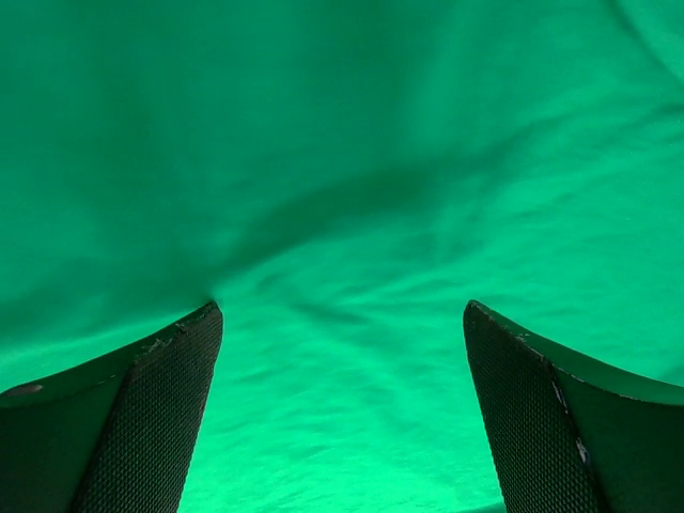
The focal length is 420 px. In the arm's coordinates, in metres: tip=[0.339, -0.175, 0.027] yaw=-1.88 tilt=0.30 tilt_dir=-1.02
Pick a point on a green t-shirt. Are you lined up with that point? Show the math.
Green t-shirt: at (353, 160)
Where the gripper would land: (332, 281)
Error right in the image ≈ 0.007 m
Error up in the image ≈ 0.050 m
Image right, in the arm's axes = (cos(yaw), sin(yaw)) = (cos(-1.88), sin(-1.88)) = (-0.304, -0.953)
Image up, in the arm's axes = (-sin(yaw), cos(yaw)) = (0.953, -0.304)
Move = error right × image right + error up × image up = 0.007 × (-0.304, -0.953) + 0.050 × (0.953, -0.304) = (0.046, -0.022) m
Target = tip + move = (0.339, -0.175) + (0.046, -0.022) = (0.385, -0.197) m
Distance to move = √(0.046² + (-0.022)²) = 0.051 m
Lined up (within 0.02 m)? 0.051 ≥ 0.02, so no
